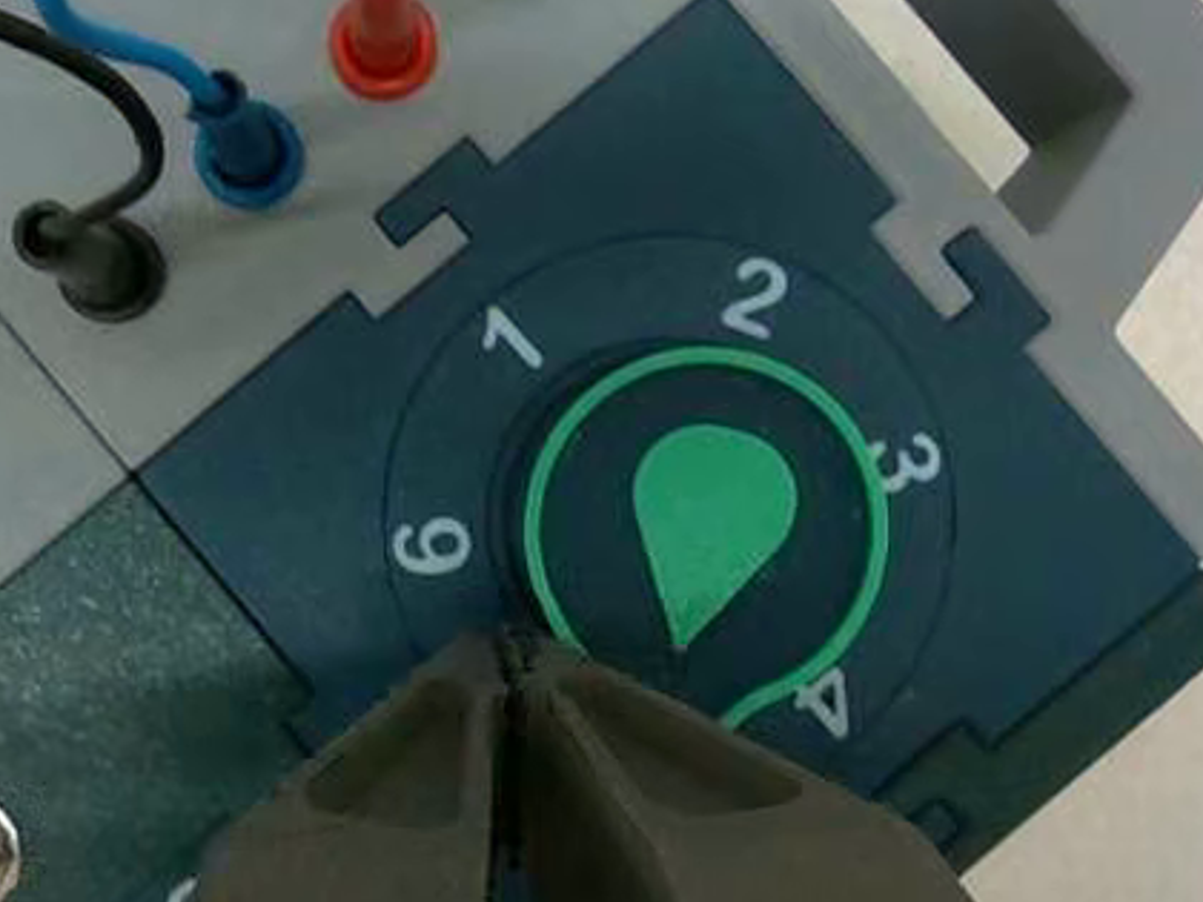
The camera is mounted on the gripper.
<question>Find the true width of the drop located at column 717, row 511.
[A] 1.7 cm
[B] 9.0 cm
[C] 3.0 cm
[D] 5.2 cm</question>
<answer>A</answer>
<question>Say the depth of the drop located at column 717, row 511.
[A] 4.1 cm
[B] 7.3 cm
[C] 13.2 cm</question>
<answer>C</answer>
